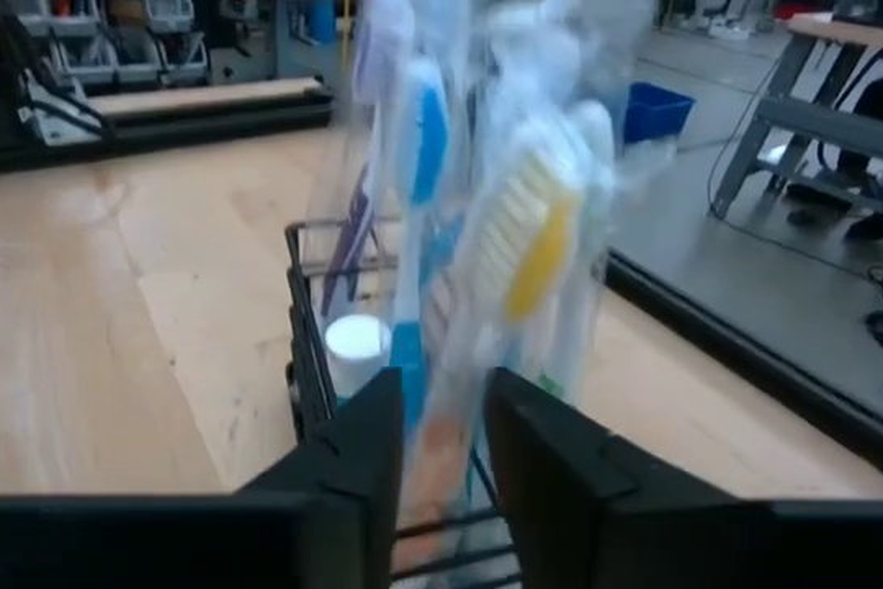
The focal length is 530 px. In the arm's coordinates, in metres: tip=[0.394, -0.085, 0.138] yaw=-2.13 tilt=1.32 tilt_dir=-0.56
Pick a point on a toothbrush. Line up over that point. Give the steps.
Toothbrush: pixel (424, 148)
Where the gripper would land: (428, 493)
Offset right in the image ~ -0.005 m
Offset up in the image ~ 0.032 m
Image right, in the arm's axes = (cos(yaw), sin(yaw)) = (cos(-2.13), sin(-2.13)) = (-0.531, -0.848)
Image up, in the arm's axes = (-sin(yaw), cos(yaw)) = (0.848, -0.531)
Move = offset right * image right + offset up * image up = -0.005 * (-0.531, -0.848) + 0.032 * (0.848, -0.531) = (0.030, -0.013) m
Goal = tip + move = (0.394, -0.085) + (0.030, -0.013) = (0.424, -0.098) m
Distance to move = sqrt(0.030**2 + (-0.013)**2) = 0.033 m
Already lined up (within 0.02 m)? 0.033 >= 0.02, so no
